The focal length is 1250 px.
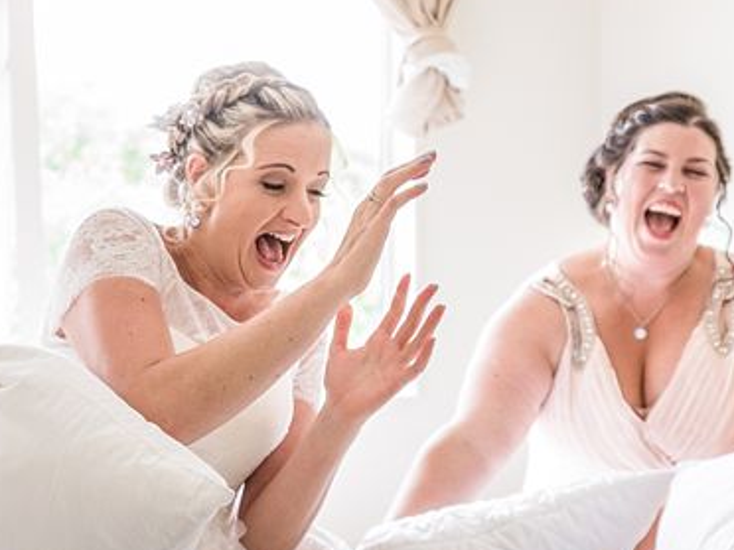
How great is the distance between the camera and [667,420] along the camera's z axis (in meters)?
2.20

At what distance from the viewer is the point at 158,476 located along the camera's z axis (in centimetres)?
113

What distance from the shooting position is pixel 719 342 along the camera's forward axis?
2.20 meters

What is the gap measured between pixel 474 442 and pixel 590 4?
196 centimetres

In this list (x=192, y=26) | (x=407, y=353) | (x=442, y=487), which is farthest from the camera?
(x=192, y=26)

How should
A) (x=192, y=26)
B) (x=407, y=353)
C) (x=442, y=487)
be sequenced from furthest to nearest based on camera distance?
(x=192, y=26), (x=442, y=487), (x=407, y=353)

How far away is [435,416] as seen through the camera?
359 centimetres

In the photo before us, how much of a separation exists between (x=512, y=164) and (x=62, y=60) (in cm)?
131

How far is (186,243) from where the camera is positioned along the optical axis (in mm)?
1739

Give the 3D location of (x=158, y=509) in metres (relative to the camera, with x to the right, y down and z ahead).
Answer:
(-0.19, 0.21, 1.11)

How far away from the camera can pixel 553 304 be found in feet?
7.40

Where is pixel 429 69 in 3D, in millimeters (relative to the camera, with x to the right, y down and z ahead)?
(166, -560, 3438)

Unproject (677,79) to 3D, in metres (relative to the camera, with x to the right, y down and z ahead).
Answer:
(0.82, -0.52, 3.41)

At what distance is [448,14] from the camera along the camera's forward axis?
11.5 feet

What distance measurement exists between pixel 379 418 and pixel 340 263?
2.15 m

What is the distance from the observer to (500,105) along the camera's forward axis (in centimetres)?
363

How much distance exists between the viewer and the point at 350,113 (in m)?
3.70

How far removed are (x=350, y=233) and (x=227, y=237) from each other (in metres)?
0.31

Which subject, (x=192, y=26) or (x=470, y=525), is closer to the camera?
(x=470, y=525)

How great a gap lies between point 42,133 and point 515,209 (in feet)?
4.48

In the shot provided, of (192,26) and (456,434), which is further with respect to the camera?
(192,26)

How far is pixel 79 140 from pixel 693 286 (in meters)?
1.78

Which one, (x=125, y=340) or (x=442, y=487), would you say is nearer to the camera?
(x=125, y=340)
